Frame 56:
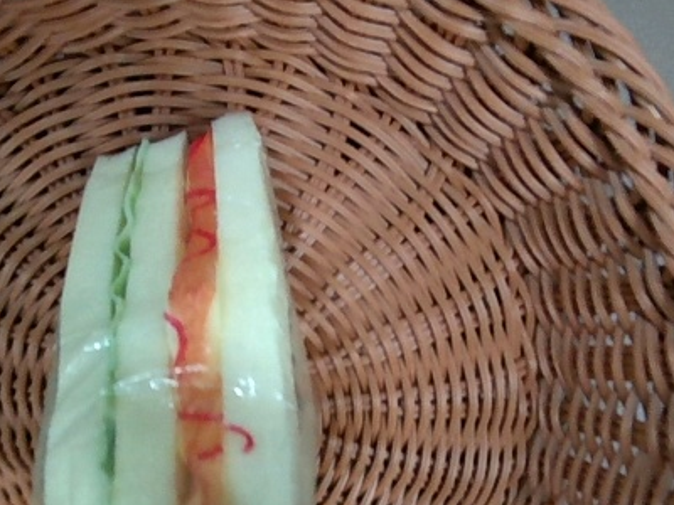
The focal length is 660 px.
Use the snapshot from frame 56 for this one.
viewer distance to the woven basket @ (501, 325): 20.2 centimetres
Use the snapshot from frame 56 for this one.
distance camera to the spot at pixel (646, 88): 15.3 centimetres
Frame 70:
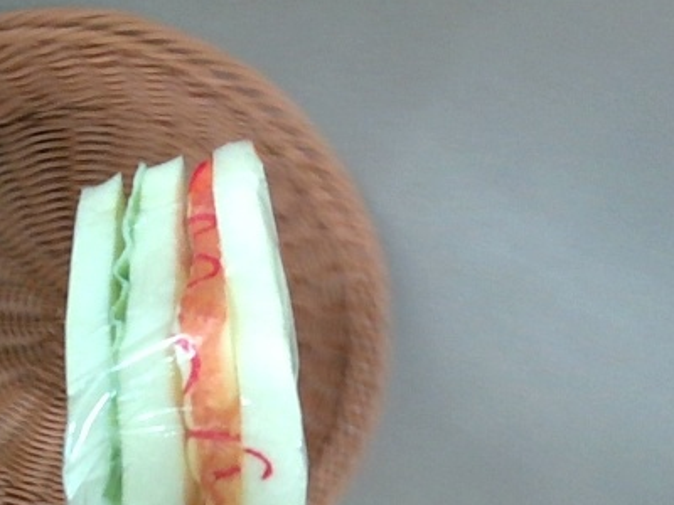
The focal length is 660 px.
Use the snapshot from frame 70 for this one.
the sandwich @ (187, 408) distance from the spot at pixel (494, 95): 27.9 centimetres
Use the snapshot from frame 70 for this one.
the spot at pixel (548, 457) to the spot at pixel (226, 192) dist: 29.7 centimetres
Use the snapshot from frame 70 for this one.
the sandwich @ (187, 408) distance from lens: 12.2 centimetres
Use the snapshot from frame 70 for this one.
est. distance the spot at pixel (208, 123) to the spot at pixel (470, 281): 16.3 centimetres
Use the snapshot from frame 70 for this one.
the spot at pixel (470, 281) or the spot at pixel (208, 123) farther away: The spot at pixel (470, 281)
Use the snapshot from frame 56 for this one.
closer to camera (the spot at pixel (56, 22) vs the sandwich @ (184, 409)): The sandwich @ (184, 409)
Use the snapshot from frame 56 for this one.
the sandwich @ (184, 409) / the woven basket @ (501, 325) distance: 10.9 centimetres
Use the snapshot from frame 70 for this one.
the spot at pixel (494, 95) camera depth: 35.4 centimetres
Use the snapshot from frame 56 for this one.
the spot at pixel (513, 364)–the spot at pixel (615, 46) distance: 9.5 centimetres
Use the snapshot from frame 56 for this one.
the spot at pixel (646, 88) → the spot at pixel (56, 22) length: 14.5 centimetres
